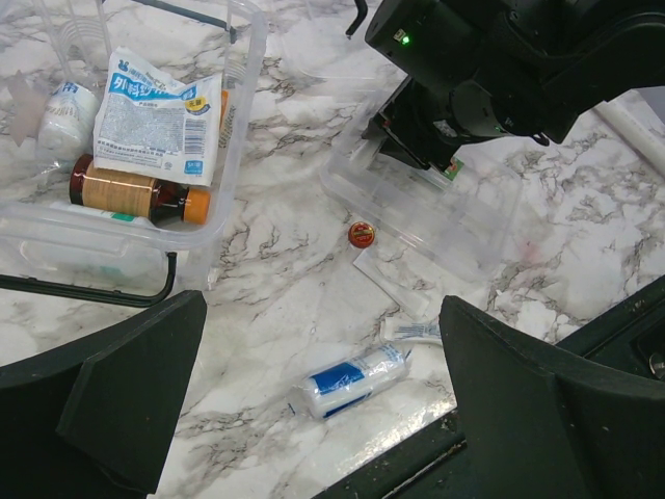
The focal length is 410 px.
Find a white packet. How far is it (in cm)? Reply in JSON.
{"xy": [156, 124], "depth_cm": 31.9}
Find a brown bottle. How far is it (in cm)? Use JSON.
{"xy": [135, 194], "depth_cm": 30.9}
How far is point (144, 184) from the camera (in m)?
0.311
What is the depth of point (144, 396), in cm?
10.4
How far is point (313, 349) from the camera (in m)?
0.347
